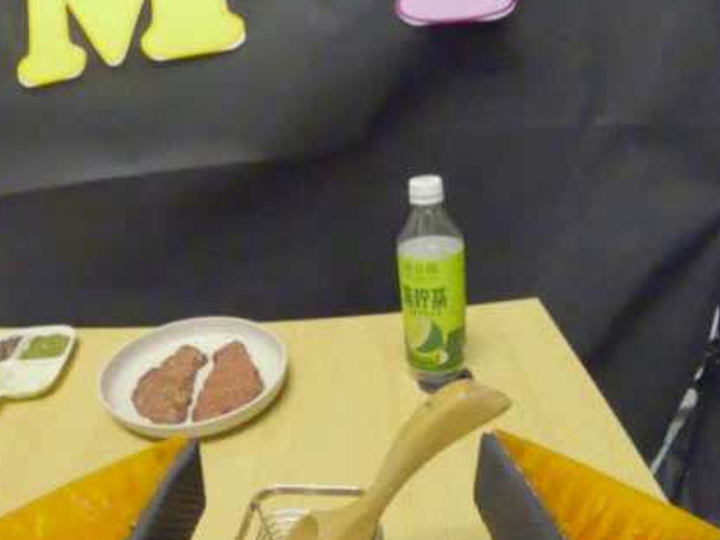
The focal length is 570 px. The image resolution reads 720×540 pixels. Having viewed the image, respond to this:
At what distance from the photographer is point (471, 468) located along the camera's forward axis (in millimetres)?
411

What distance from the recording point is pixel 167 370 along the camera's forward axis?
56.2 cm

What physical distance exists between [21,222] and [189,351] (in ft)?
1.299

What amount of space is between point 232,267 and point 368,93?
34.2 cm

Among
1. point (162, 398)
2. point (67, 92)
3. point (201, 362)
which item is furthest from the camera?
point (67, 92)

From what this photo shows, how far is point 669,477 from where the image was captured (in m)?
0.968

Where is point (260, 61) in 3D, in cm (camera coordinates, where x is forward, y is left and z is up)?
(68.3, 13.3, 31.7)

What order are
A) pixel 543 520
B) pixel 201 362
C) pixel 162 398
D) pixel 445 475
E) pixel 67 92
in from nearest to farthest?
1. pixel 543 520
2. pixel 445 475
3. pixel 162 398
4. pixel 201 362
5. pixel 67 92

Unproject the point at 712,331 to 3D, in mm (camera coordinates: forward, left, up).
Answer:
(853, -644, -139)

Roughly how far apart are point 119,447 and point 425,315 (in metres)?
0.322

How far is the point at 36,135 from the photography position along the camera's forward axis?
0.685 meters

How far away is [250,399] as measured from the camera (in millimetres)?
505

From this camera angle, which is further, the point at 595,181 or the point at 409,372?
the point at 595,181

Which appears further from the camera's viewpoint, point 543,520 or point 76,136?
point 76,136

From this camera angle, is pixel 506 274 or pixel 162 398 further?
pixel 506 274

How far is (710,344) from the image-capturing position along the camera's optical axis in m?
0.866

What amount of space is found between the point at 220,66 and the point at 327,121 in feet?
0.562

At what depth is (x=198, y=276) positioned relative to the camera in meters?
0.792

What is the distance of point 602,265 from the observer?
80.0cm

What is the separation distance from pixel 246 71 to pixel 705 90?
27.25 inches

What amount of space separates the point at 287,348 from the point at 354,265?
0.231m

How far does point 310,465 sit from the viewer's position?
43.8cm

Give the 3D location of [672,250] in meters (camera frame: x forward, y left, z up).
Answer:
(0.779, -0.501, 0.027)
